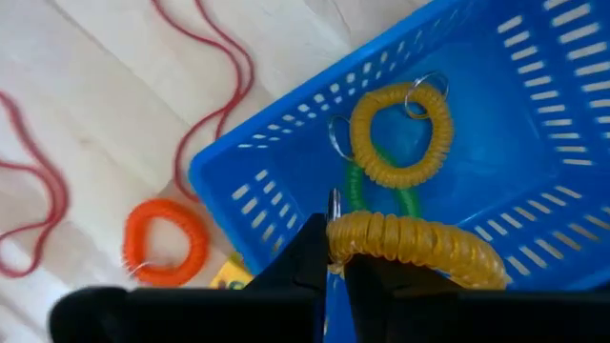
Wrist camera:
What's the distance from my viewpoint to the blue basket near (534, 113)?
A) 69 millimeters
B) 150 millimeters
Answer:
B) 150 millimeters
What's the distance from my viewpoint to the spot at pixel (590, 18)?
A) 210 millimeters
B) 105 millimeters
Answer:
B) 105 millimeters
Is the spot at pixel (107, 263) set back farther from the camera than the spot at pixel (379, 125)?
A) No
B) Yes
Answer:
B) Yes
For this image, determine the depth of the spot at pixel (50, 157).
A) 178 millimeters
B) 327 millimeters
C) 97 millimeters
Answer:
A) 178 millimeters
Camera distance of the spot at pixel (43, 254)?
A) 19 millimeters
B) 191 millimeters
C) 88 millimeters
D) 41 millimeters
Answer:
B) 191 millimeters
